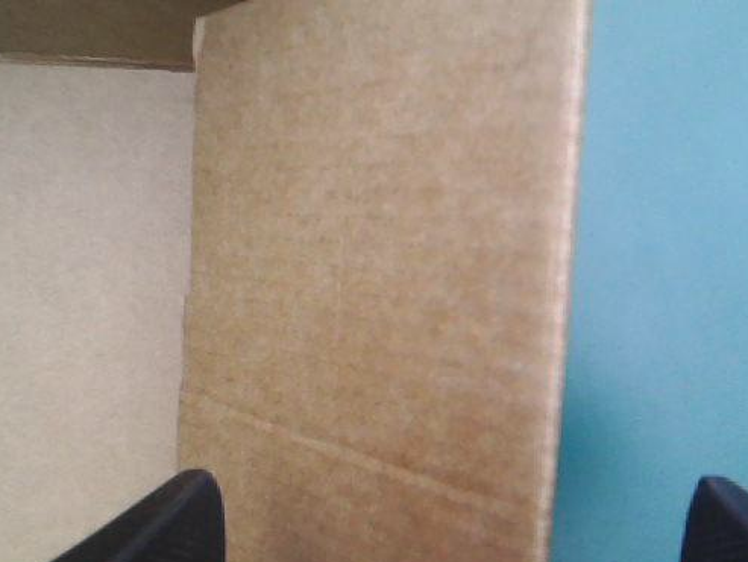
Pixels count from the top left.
Input: Determine how far the end effector tips are from the teal-green cover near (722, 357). A rough figure will do. Reply in plain English.
Output: Measured at the fingertips, my distance to the teal-green cover is 11 cm.
